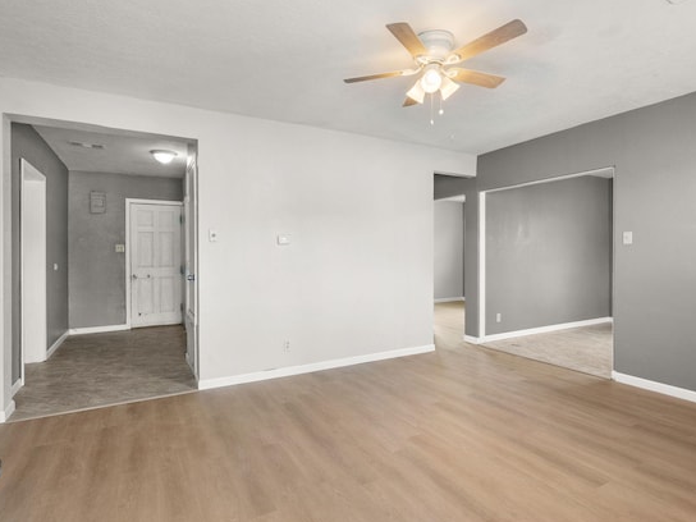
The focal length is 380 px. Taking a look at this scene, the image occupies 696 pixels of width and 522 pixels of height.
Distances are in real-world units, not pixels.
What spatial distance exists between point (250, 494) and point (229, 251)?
2.28m

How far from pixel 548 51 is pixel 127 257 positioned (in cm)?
642

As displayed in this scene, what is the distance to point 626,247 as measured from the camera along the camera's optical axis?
13.1 feet

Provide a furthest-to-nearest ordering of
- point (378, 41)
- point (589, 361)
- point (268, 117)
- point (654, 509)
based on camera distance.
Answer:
point (589, 361)
point (268, 117)
point (378, 41)
point (654, 509)

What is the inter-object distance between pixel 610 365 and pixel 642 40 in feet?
11.4

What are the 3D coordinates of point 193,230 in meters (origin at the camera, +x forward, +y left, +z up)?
(3.87, 1.59, 0.31)

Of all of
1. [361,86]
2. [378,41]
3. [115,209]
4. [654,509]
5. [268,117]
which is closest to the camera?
[654,509]

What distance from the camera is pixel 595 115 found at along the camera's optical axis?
4.01 meters

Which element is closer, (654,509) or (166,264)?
(654,509)

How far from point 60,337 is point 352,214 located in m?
4.59

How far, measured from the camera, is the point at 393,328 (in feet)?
15.9

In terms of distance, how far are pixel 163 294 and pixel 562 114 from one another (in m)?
6.45

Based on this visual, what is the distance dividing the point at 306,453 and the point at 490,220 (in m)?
4.30

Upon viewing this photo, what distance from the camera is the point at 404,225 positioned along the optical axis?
492 centimetres

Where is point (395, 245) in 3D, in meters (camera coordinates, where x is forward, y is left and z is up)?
(4.86, -0.59, 0.20)

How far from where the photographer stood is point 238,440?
8.86 feet

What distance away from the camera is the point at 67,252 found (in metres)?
5.90

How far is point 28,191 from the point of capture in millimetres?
4460

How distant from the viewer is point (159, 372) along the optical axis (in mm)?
4154

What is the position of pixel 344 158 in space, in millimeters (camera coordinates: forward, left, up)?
(4453, 45, 1196)

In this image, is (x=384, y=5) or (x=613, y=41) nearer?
(x=384, y=5)

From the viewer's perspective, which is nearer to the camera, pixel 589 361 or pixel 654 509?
pixel 654 509

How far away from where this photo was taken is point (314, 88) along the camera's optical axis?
3.24 meters
